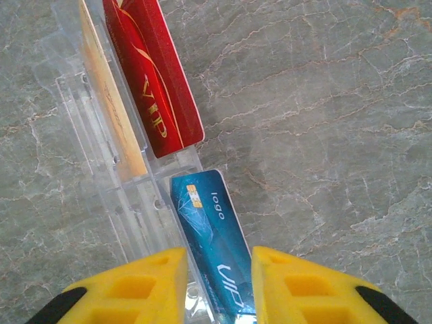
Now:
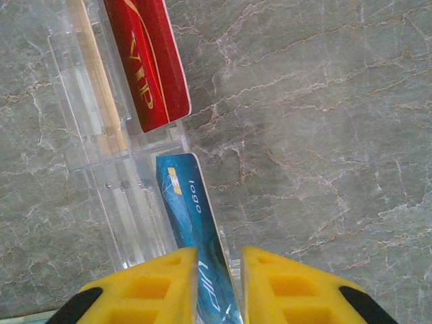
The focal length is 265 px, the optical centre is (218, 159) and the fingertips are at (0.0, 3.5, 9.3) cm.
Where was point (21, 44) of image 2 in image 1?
[21, 81]
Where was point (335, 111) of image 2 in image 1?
[307, 135]
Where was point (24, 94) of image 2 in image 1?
[23, 125]
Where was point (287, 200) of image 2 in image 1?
[268, 216]
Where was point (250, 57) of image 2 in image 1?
[230, 89]
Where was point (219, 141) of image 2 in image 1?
[204, 164]
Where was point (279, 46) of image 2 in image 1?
[255, 79]
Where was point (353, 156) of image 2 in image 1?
[325, 175]
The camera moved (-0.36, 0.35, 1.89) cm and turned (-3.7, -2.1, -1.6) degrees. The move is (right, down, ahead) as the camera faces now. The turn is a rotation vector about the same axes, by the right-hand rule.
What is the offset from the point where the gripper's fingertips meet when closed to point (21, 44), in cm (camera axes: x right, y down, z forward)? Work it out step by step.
Match in image 1: (21, 81)
Lens distortion: small
Without the rotation = (21, 81) rotated by (3.7, 2.1, 1.6) degrees = (34, 59)
Parallax in y = 59 - 44 = 15 px
Pixels from centre = 59 - 159 = -100 px
Depth = (focal length * move down - pixels from centre * move ahead) / parallax = (265 * 0.35 - (-100) * 1.89) / 15 = (92.75 - (-189)) / 15 = 281.75 / 15 = 18.8 cm
Right of the camera: about -14.2 cm
Down from the camera: about -8.3 cm
From the fingertips = (right, down, depth) - fingertips = (-14.2, -8.3, 18.8) - (0.0, 3.5, 9.3) = (-14.2, -11.8, 9.5) cm
Would closing now pinch that exact spot? no
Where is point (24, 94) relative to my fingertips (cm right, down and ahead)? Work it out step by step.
Match in image 1: (23, 125)
Lens distortion: small
Without the rotation = (23, 125) rotated by (3.7, 2.1, 1.6) degrees = (37, 103)
Parallax in x = 37 - 24 = 13 px
Pixels from centre = 37 - 218 = -181 px
Depth = (focal length * move right - pixels from centre * move ahead) / parallax = (265 * (-0.36) - (-181) * 1.89) / 13 = (-95.4 - (-342.09)) / 13 = 246.69 / 13 = 19.0 cm
Right of the camera: about -14.1 cm
Down from the camera: about -4.7 cm
From the fingertips = (right, down, depth) - fingertips = (-14.1, -4.7, 19.0) - (0.0, 3.5, 9.3) = (-14.1, -8.2, 9.7) cm
Would closing now pinch that exact spot? no
